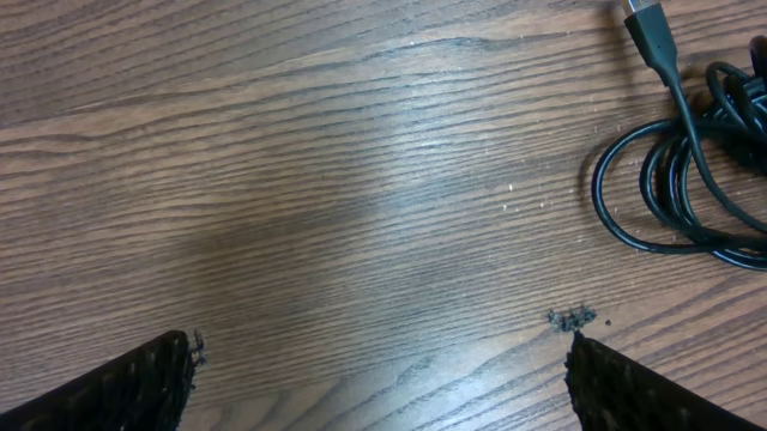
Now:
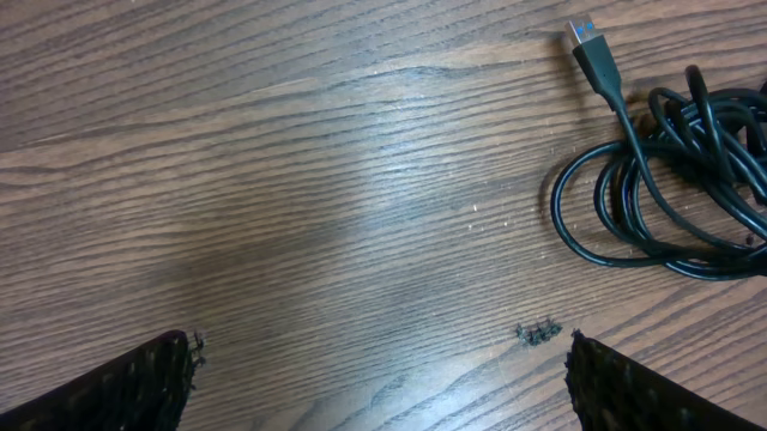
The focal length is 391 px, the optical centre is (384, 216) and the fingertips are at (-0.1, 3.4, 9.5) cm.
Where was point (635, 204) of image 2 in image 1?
[683, 188]
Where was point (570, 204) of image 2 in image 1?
[611, 186]
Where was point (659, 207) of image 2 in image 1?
[710, 192]
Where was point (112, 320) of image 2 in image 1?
[144, 289]
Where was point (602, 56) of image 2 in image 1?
[657, 28]
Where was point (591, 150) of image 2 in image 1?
[637, 129]
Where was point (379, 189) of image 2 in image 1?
[412, 165]
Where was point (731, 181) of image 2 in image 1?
out of view
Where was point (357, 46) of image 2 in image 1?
[394, 14]
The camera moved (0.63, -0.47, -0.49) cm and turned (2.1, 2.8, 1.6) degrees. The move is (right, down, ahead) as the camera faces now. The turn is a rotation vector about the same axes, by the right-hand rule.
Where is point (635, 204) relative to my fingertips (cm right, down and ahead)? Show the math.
In image 1: (683, 188)
Lens distortion: small
With the camera's turn undone = (683, 188) rotated by (-2.1, -2.8, -1.6) degrees = (653, 195)
Disparity in x = 653 - 635 = 18 px
Pixels from centre = 653 - 384 = 269 px
Depth = (focal length * move right - pixels from centre * move ahead) / disparity = (391 * 0.63 - 269 * (-0.49)) / 18 = (246.33 - (-131.81)) / 18 = 378.14 / 18 = 21.0 cm
Right of the camera = (x - centre x) * depth / focal length = (635 - 384) * 21.0 / 391 = 13.5 cm
Down from the camera = (y - centre y) * depth / focal length = (204 - 216) * 21.0 / 391 = -0.6 cm
From the fingertips = (right, down, depth) - fingertips = (13.5, -0.6, 21.0) - (-0.1, 3.4, 9.5) = (13.6, -4.0, 11.5) cm
Between the fingers? no
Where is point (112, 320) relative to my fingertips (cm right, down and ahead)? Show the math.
In image 1: (144, 289)
Lens distortion: small
With the camera's turn undone = (144, 289) rotated by (-2.1, -2.8, -1.6) degrees = (117, 314)
Disparity in y = 314 - 320 = -6 px, too small to triangulate
Depth by eye: about 19.3 cm
Right of the camera: about -13.6 cm
Down from the camera: about 5.2 cm
From the fingertips = (right, down, depth) - fingertips = (-13.6, 5.2, 19.3) - (-0.1, 3.4, 9.5) = (-13.5, 1.8, 9.8) cm
Between the fingers? no
